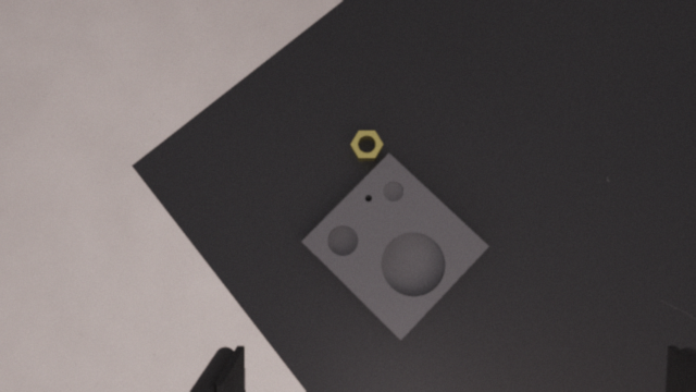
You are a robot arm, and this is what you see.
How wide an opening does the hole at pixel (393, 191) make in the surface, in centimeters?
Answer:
1.4 cm.
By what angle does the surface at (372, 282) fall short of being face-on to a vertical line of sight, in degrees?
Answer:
0 degrees.
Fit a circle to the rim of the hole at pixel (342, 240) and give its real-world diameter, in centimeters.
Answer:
2.0 cm.
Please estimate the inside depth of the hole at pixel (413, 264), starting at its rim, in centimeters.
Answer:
1.0 cm.
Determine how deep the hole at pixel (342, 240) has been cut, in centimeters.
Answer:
0.7 cm.
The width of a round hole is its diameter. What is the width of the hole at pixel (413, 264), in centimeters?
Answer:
4.2 cm.
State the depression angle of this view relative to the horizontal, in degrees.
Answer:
80 degrees.
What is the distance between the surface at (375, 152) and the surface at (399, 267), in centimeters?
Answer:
7.9 cm.
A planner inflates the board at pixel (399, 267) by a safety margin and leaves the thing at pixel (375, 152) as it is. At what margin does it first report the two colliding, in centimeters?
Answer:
0.4 cm.
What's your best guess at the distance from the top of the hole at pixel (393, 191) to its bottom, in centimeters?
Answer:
0.3 cm.
